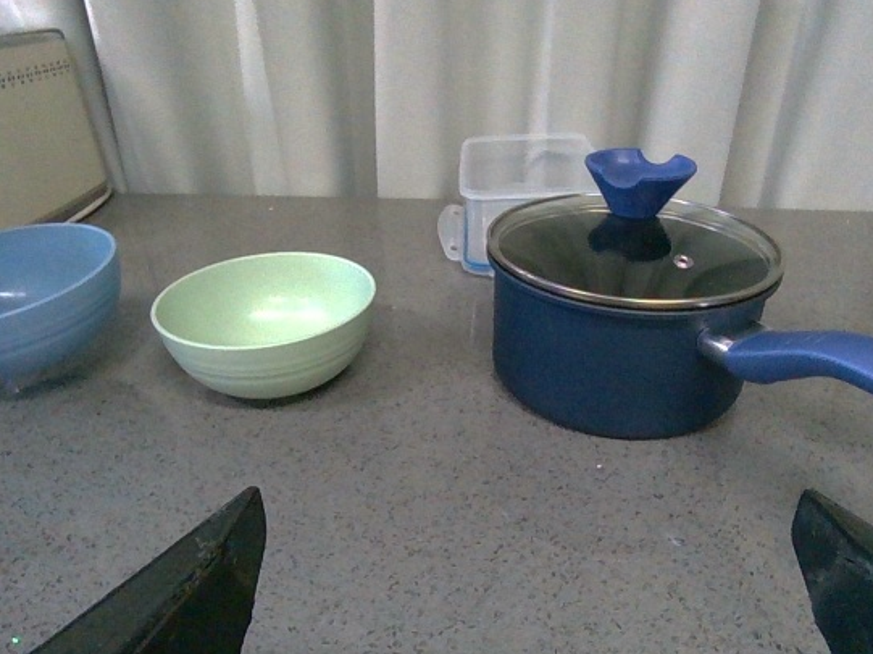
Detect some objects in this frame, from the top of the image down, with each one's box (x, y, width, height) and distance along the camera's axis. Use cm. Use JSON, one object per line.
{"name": "clear plastic container", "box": [437, 134, 160, 141], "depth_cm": 72.9}
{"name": "light green bowl", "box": [150, 252, 226, 147], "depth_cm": 45.6}

